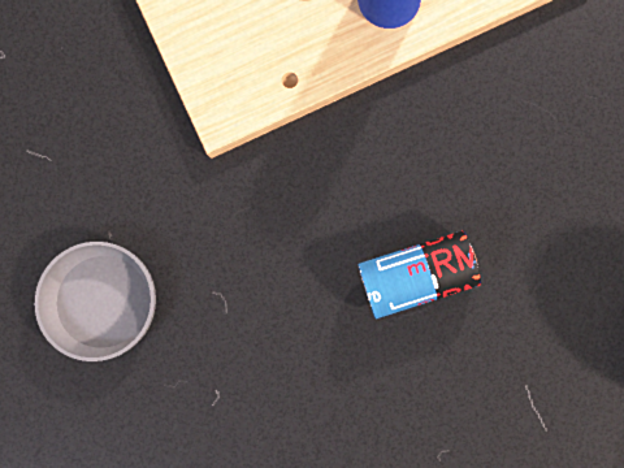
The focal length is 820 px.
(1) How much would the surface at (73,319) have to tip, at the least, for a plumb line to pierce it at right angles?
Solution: 0 degrees
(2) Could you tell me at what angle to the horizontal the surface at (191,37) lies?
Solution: 0 degrees
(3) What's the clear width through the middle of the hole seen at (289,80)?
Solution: 0.8 centimetres
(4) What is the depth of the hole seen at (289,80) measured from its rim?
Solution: 0.5 centimetres
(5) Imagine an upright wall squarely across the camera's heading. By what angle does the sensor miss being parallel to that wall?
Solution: 82 degrees
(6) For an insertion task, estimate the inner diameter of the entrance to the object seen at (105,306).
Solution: 5.0 centimetres
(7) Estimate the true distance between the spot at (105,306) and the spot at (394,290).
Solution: 13.5 centimetres
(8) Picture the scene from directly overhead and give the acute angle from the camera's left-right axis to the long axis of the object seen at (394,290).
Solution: 17 degrees
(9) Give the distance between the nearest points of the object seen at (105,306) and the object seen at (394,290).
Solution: 9.3 centimetres
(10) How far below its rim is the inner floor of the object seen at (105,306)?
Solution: 1.1 centimetres
